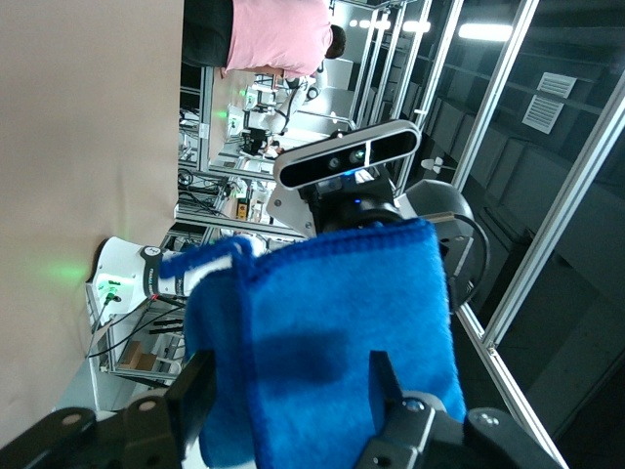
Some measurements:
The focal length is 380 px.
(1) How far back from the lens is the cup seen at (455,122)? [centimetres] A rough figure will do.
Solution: Cup not found
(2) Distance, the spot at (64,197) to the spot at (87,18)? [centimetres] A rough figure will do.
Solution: 35 cm
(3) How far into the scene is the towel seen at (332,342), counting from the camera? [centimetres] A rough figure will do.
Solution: 17 cm
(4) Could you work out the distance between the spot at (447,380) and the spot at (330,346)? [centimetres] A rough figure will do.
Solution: 6 cm
